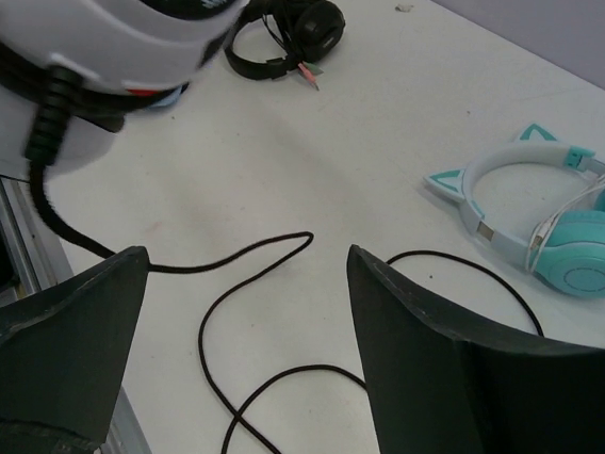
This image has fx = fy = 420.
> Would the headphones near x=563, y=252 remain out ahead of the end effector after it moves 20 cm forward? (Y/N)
N
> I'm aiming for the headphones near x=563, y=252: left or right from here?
right
